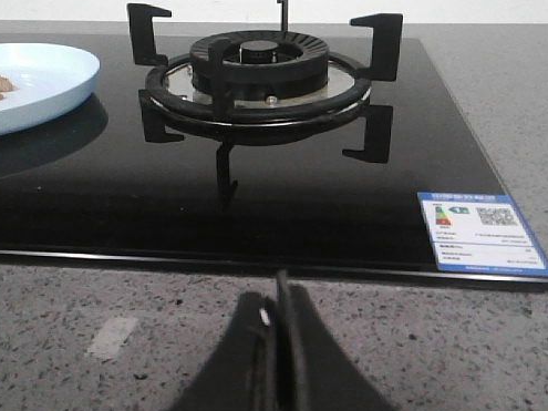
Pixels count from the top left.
(1) How far is the point at (352,79) located from the point at (469,274) in centimeters? Roughly is fine. Spell it out.
Solution: twenty-four centimetres
(2) Estimate the distance from the camera to the point at (156,296). (in centimeters) Roughly is fine. Spell it out.
Solution: twenty-three centimetres
(3) How far away does the point at (11,291) sit from the point where this was shot in centimeters? Roughly is fine. Spell it out.
Solution: twenty-three centimetres
(4) What's the straight distance from the point at (11,291) over to the point at (62,277) in centimeters? Roughly is fine. Spell it out.
Solution: two centimetres
(5) Is it the case that the point at (62,277) is closer to the camera than the point at (130,19)?
Solution: yes
(6) So how far away from us is the point at (517,268) in this picture in centimeters? Roughly is fine. Spell it out.
Solution: twenty-three centimetres
(7) what is distance of the point at (352,79) to the camera
(in centimeters) Roughly is fine. Spell it out.
Solution: forty-three centimetres
